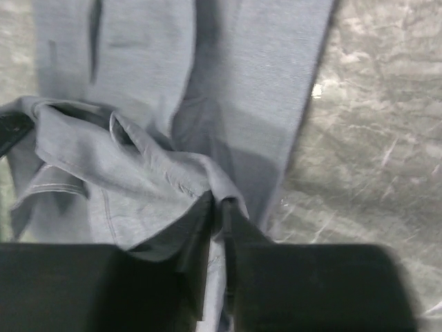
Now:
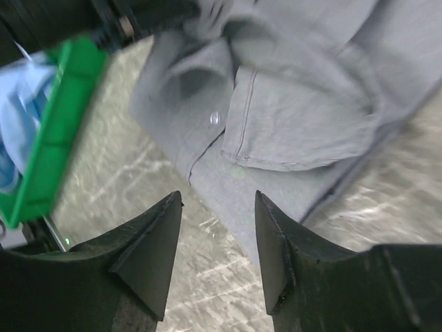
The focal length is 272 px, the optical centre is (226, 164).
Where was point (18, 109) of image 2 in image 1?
out of view
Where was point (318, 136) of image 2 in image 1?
hidden
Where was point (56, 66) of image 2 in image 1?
out of view
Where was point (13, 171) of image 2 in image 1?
out of view
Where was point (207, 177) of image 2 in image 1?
hidden
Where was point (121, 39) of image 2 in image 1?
moved
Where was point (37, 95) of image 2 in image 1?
out of view
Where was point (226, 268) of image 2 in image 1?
out of view
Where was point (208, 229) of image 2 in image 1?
hidden
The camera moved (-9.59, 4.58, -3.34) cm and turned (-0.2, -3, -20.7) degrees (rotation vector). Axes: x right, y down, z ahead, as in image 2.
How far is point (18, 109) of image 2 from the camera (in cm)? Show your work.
Match in image 1: out of view, so can't triangulate
Depth by eye ≈ 43.9 cm
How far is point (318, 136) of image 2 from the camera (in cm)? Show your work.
Match in image 1: hidden, so can't triangulate
Depth by eye ≈ 21.4 cm
